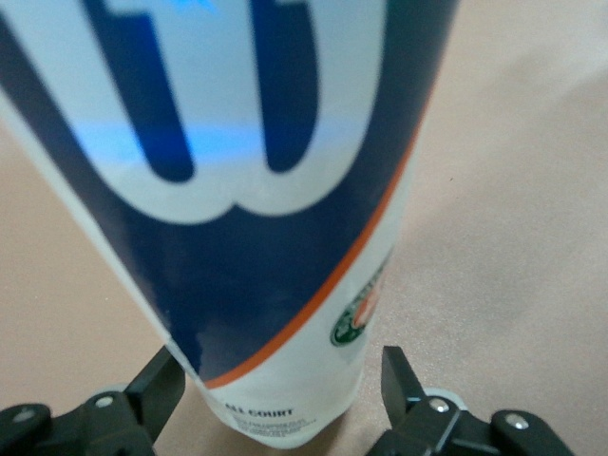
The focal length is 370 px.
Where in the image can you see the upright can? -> x=276, y=190
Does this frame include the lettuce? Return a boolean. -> False
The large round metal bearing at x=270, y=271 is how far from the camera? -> I don't see the large round metal bearing anywhere in the frame.
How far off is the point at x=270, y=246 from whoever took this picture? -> 7.6 centimetres.
